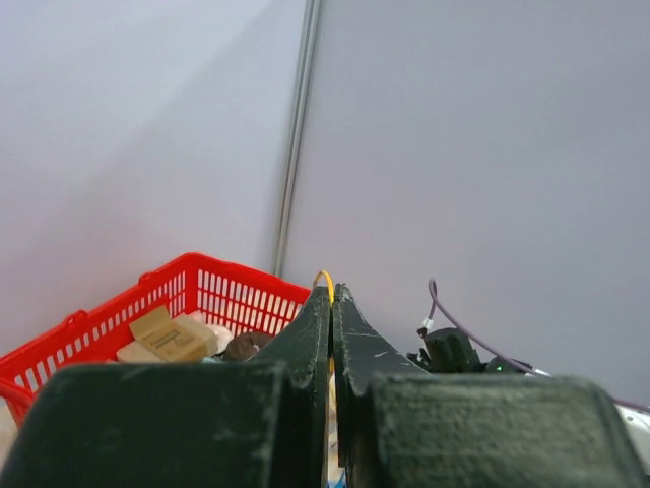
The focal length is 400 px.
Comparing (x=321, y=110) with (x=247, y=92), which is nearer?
(x=247, y=92)

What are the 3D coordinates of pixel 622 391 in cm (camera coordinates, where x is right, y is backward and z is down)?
(60.3, -81.1, 30.4)

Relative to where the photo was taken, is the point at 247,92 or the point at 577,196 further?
the point at 247,92

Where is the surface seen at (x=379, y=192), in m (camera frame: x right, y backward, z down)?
(0.126, -1.022, -0.134)

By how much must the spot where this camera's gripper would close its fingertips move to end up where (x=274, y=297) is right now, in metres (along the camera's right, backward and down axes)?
(-0.118, -0.686, 0.091)

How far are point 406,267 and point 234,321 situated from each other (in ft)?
1.476

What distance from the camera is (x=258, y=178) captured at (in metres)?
1.081

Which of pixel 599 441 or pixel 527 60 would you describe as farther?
pixel 527 60

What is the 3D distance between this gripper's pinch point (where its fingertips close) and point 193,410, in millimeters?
118

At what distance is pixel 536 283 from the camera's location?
0.856m

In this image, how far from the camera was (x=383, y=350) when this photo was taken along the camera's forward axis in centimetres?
8.6

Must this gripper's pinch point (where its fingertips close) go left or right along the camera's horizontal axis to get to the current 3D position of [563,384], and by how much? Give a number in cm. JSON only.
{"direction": "right", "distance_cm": 1.8}

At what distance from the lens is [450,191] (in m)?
0.919

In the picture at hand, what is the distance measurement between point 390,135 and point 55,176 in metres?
0.703

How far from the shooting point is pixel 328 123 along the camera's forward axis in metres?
1.062

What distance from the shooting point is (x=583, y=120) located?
0.744 meters

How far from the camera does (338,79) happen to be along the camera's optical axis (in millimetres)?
1015

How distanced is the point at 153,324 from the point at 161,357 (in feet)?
0.285

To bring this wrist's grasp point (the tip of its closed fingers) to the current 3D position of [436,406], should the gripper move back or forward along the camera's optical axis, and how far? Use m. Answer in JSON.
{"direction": "back", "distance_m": 0.118}

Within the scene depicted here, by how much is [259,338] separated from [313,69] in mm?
705

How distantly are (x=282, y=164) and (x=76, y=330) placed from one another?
0.693m

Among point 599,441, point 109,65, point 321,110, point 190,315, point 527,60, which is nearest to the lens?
point 599,441

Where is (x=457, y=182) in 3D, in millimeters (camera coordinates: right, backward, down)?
(291, -904, -142)

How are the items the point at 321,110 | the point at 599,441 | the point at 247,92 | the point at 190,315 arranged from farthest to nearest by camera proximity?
the point at 321,110, the point at 247,92, the point at 190,315, the point at 599,441

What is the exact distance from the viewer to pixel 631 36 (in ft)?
2.234

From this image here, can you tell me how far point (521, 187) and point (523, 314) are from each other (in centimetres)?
28.5

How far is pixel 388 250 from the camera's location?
41.21 inches
